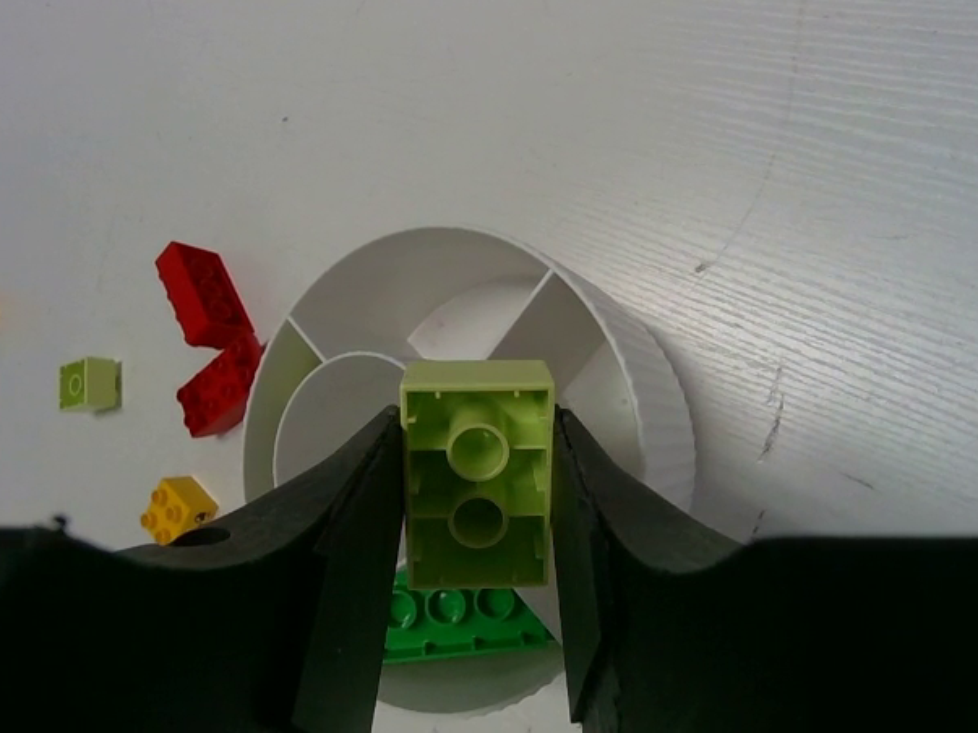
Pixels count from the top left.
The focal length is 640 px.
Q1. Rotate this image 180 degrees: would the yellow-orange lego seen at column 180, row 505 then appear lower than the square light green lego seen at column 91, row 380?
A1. No.

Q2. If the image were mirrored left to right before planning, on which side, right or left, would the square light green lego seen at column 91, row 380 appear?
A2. Right.

